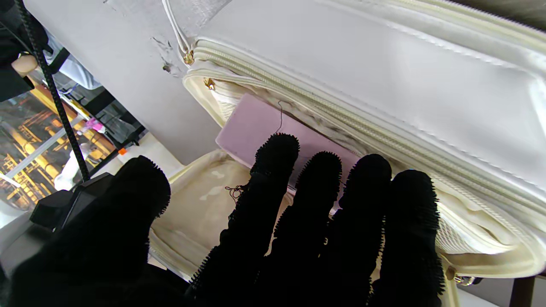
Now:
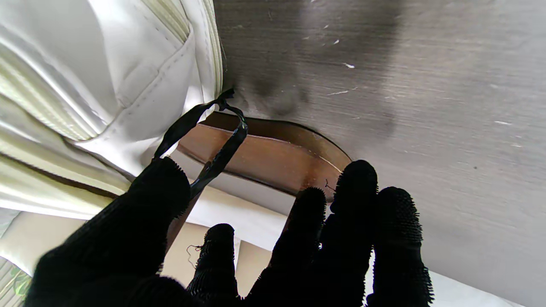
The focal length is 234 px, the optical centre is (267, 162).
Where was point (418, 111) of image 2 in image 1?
out of view
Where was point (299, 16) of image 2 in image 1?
out of view
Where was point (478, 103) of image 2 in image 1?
out of view
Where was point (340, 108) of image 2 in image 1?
out of view
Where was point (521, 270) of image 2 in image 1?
out of view
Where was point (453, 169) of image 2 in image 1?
out of view
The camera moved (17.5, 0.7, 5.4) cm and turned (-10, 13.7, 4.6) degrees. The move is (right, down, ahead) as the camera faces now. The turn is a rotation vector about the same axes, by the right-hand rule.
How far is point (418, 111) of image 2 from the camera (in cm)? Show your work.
In image 1: out of view, so can't triangulate
Depth ~ 10.9 cm
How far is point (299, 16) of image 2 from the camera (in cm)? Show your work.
In image 1: out of view, so can't triangulate
Depth ~ 9.3 cm
